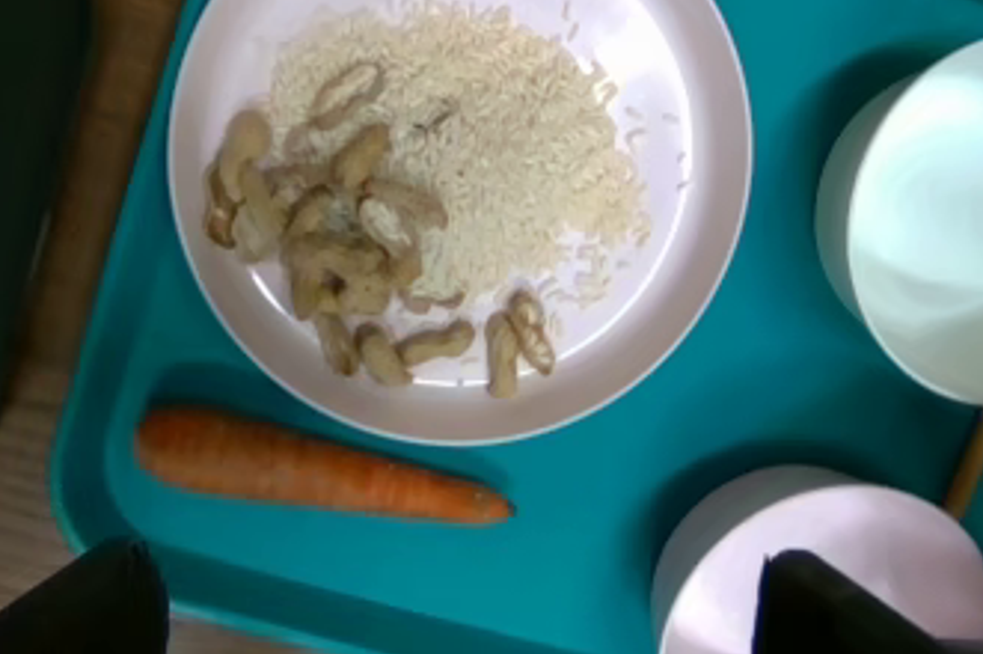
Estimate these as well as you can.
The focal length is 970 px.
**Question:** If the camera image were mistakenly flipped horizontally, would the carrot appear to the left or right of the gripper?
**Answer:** right

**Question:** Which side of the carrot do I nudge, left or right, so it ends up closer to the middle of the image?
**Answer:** left

